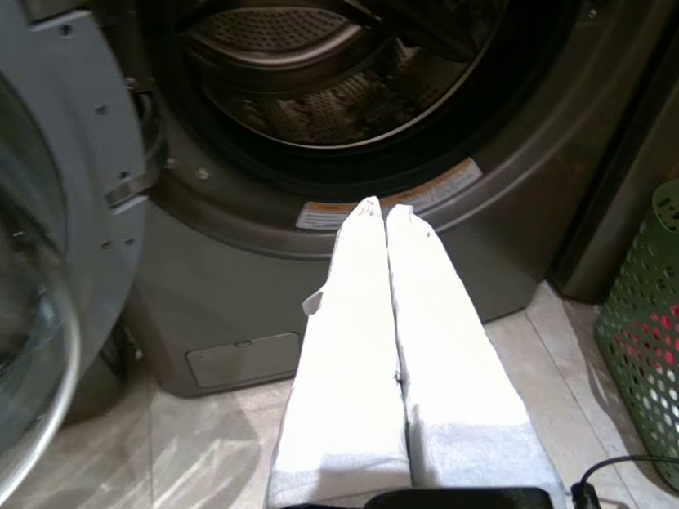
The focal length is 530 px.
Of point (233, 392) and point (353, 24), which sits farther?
point (353, 24)

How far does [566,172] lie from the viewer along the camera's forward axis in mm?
716

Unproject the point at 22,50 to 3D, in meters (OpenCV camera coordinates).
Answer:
(-0.198, -0.128, 0.328)

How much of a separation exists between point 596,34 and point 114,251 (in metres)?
0.56

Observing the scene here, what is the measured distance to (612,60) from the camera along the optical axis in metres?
0.61

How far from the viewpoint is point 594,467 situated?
0.80 metres

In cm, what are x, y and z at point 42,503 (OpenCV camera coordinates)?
(-43.0, 36.1, 75.3)

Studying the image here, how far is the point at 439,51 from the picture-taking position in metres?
0.89

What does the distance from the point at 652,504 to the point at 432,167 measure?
0.59 metres

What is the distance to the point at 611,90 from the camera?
24.71 inches

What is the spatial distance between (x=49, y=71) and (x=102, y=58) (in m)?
0.04

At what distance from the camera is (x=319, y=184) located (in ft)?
2.09

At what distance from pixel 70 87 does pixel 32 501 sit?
66.7cm

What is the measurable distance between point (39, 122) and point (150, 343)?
0.44 metres

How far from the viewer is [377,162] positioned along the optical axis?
26.79 inches

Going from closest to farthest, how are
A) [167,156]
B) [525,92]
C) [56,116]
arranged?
[56,116] < [167,156] < [525,92]

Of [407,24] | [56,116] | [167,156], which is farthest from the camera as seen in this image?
[407,24]

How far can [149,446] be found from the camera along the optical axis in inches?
32.01

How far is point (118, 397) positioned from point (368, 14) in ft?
2.77

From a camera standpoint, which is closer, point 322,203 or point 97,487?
point 322,203

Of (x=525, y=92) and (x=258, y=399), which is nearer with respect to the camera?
(x=525, y=92)

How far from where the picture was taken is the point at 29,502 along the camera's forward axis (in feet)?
2.47

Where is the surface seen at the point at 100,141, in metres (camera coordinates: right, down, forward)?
(-0.183, -0.086, 0.402)
